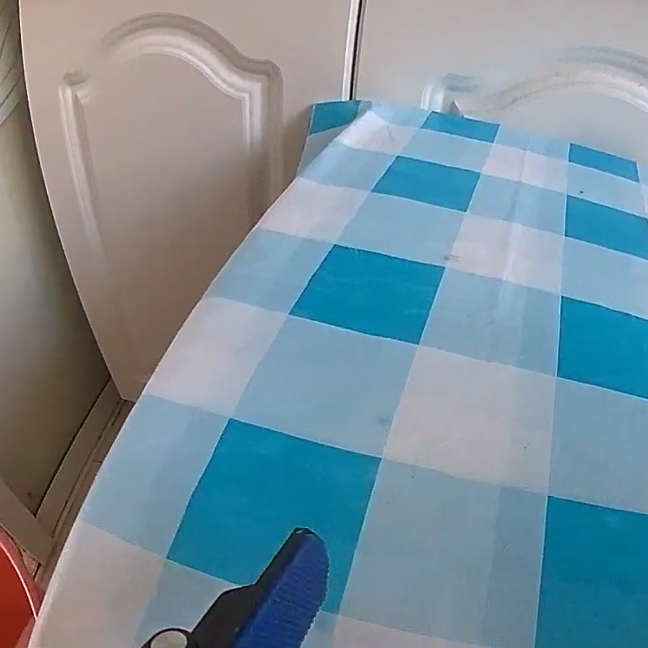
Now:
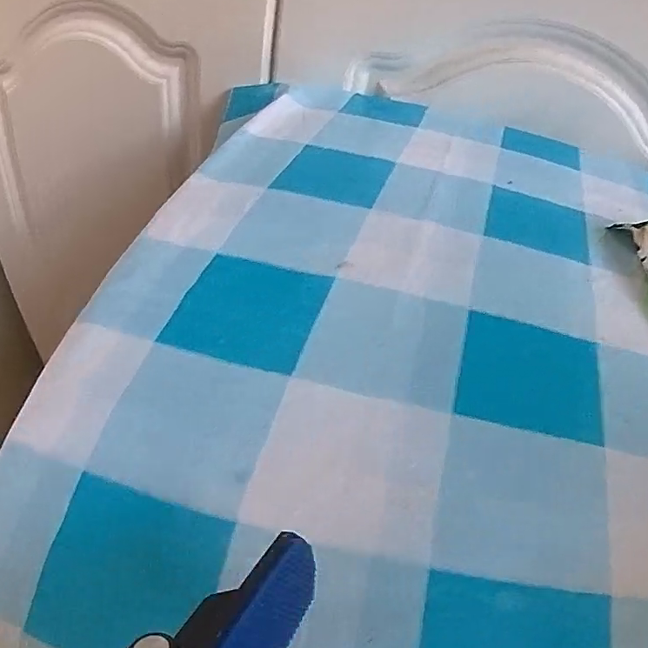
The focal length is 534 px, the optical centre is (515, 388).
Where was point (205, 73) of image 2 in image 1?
[287, 90]
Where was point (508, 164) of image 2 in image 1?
[577, 176]
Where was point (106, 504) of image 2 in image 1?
[254, 445]
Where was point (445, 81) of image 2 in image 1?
[515, 101]
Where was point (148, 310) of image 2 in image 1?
[277, 288]
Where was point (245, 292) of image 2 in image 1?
[367, 276]
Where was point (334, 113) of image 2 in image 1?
[416, 129]
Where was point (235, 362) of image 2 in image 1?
[366, 331]
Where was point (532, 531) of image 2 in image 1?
[629, 469]
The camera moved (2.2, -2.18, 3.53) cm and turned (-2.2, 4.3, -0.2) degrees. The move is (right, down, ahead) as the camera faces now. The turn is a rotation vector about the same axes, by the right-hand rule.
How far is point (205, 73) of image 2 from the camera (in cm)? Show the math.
Match in image 1: (287, 90)
Lens distortion: too large to triangulate
Depth ≈ 30.5 cm
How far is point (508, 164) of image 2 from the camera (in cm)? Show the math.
Match in image 1: (577, 176)
Lens distortion: too large to triangulate
Depth ≈ 31.4 cm
